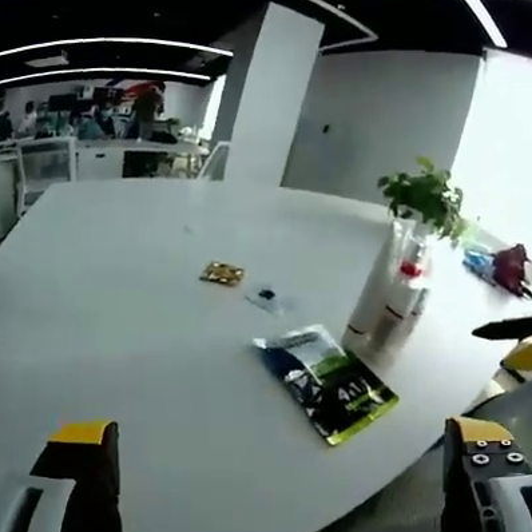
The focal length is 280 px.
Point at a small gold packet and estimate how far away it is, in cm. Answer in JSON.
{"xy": [223, 274], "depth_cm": 46.9}
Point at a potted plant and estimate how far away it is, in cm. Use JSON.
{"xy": [425, 195], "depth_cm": 93.9}
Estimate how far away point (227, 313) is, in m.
0.385
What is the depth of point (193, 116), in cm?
421.9
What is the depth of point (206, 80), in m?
4.125
